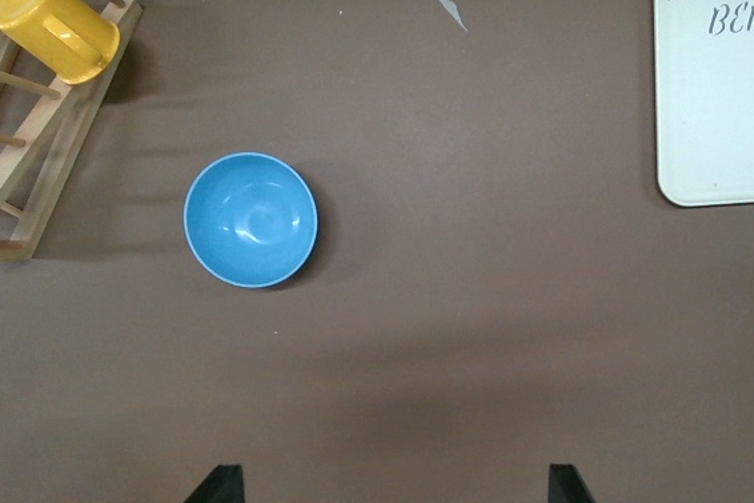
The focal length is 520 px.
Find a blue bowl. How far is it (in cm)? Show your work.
Location: (249, 208)
Edges: (202, 171), (298, 268)
Size in pixels = sqrt((298 - 202)^2 + (268 - 171)^2) = 136 px
Physical size: about 13.4 cm
Depth = focal length * physical size / size in pixels = 520 * 13.4 / 136 = 51.2 cm
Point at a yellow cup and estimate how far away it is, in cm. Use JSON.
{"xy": [45, 18], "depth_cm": 44.4}
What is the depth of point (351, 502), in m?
0.592
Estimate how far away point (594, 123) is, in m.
0.549
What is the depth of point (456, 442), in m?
0.584
